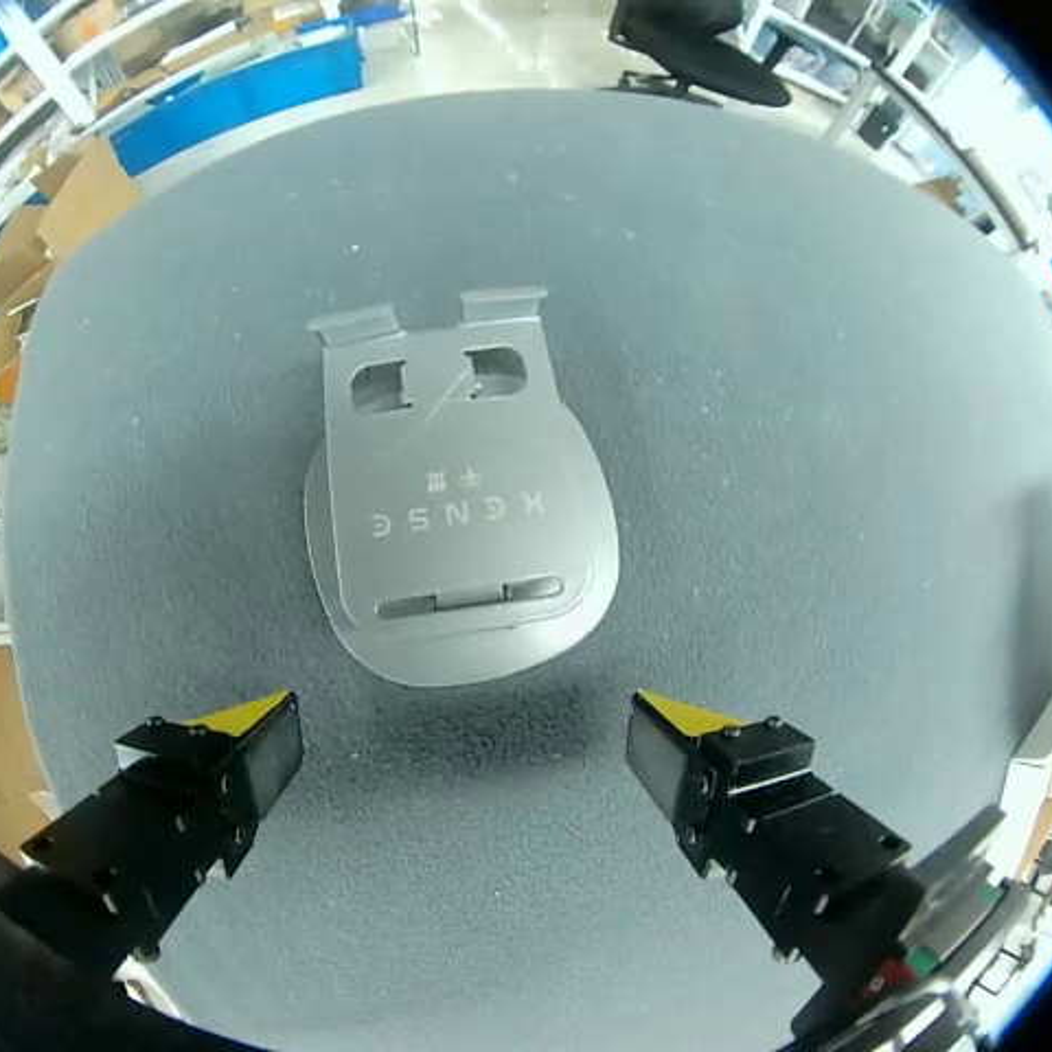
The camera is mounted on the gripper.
Prompt: Could you tell me whether the silver metal phone stand would fit into a gap 210 mm wide? Reply YES or NO.
Response: YES.

Prompt: How far away does the silver metal phone stand sit from the point where this was shot? Use a full sentence.
Response: Relative to the camera, the silver metal phone stand sits at a depth of 107 mm.

